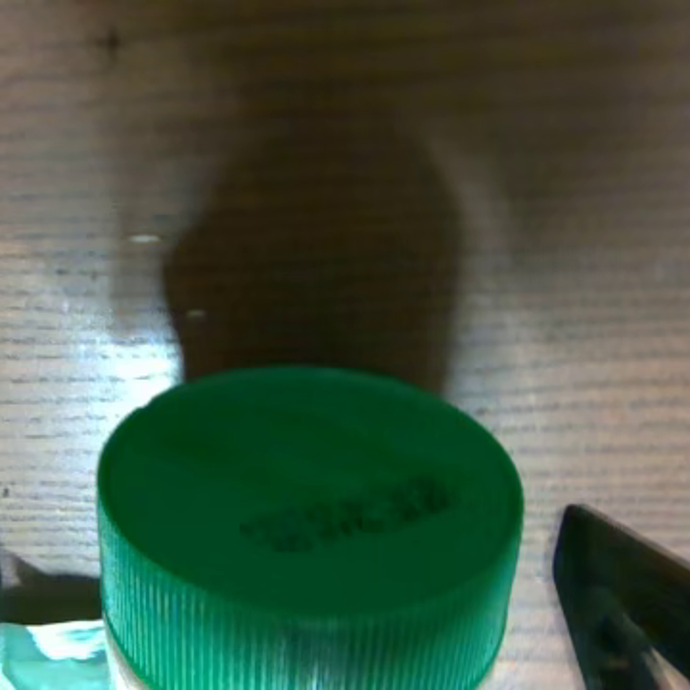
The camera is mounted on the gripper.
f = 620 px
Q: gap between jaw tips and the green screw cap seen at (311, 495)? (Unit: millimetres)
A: about 16 mm
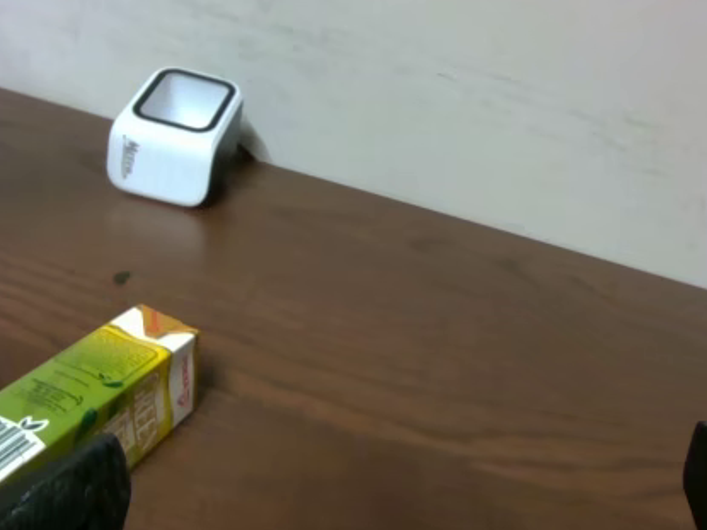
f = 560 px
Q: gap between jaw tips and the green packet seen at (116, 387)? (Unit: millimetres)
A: about 181 mm
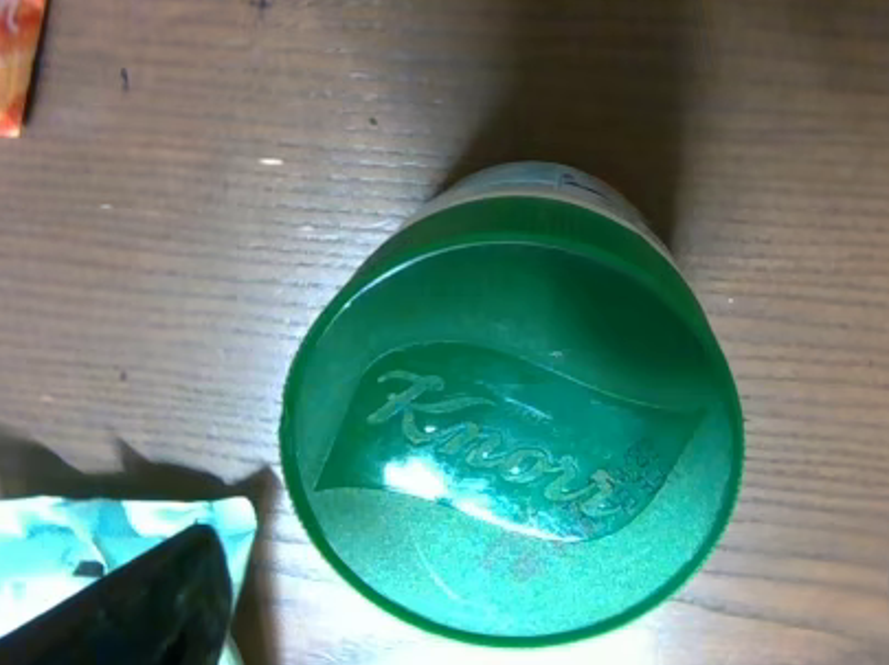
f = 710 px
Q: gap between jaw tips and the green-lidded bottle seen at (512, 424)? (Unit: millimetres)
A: about 21 mm
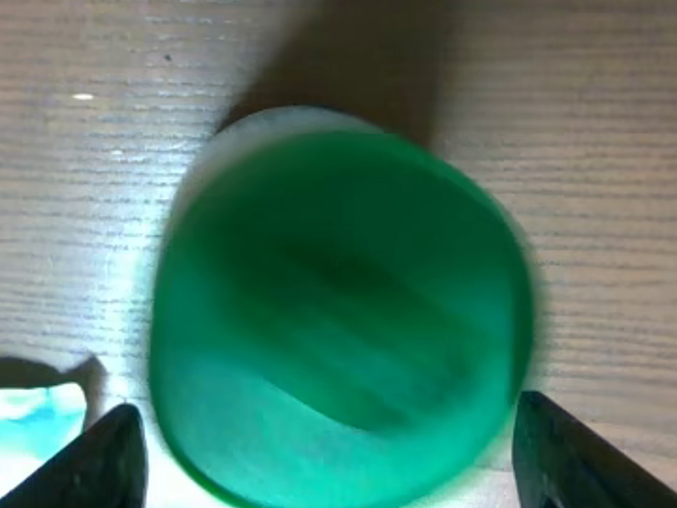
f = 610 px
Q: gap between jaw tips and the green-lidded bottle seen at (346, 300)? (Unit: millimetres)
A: about 25 mm
